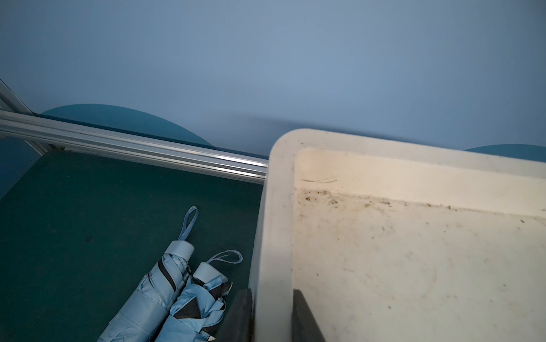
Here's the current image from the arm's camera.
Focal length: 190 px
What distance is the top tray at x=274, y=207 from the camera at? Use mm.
That's 96 mm.
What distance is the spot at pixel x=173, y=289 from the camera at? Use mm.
That's 273 mm.
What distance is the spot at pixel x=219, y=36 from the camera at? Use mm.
That's 238 mm.
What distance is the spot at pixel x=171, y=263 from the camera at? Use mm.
That's 281 mm.
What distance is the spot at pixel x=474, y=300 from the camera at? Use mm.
That's 121 mm.
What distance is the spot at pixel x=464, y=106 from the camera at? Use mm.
That's 265 mm.
